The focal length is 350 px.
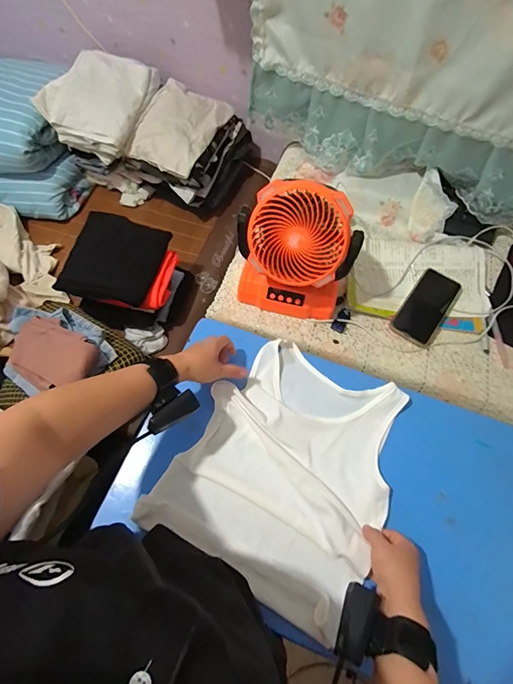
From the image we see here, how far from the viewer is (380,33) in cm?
61.9

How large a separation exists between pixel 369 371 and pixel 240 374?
255 millimetres

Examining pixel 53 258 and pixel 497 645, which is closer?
pixel 497 645

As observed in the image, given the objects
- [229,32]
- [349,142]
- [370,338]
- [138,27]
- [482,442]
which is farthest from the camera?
[138,27]

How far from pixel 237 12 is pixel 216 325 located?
0.94 meters

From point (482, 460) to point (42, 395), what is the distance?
0.64 metres

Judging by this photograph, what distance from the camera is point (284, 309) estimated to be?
0.68m

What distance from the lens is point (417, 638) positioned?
1.190ft

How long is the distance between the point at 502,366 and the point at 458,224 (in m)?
0.32

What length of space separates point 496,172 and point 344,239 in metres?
0.40

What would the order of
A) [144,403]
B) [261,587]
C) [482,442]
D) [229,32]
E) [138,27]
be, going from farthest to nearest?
[138,27] → [229,32] → [482,442] → [261,587] → [144,403]

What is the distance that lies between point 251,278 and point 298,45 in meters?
0.48

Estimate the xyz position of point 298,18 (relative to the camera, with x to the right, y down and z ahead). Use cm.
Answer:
(8.0, -61.2, 66.1)

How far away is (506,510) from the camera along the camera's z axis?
537 millimetres

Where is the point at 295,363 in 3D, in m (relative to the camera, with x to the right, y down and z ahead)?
(0.070, 0.038, 0.625)

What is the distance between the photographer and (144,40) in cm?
115.2

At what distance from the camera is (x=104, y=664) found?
16.5cm

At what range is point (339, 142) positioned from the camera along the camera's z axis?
766 millimetres

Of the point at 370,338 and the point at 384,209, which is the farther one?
the point at 384,209

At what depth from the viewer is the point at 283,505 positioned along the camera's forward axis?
0.52 m

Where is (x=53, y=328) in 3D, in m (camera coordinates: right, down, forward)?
(-0.410, -0.027, 0.708)

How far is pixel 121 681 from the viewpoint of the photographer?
16.4cm

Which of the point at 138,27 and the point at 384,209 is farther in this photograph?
the point at 138,27
